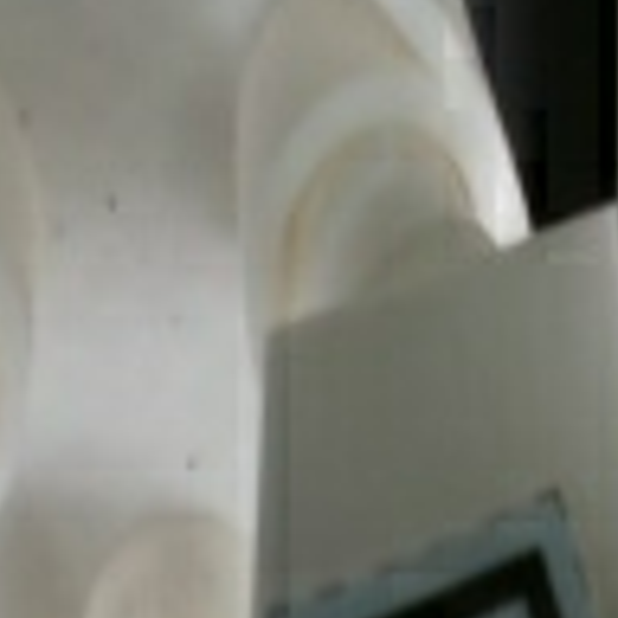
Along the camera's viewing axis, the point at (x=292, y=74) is 0.121 m out.
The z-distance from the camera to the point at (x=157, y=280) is 0.143 m.
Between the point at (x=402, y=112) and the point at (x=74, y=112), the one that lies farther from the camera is the point at (x=74, y=112).
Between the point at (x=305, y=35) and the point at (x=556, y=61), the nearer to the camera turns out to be the point at (x=305, y=35).
